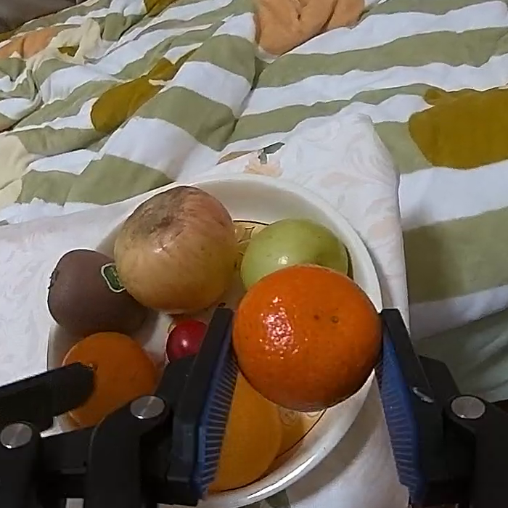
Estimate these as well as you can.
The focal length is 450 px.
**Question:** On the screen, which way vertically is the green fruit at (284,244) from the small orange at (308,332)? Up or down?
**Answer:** Up.

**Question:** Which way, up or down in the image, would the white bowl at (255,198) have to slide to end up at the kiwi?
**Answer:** Down.

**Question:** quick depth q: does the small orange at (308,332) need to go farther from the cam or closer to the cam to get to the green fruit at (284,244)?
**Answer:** Farther.

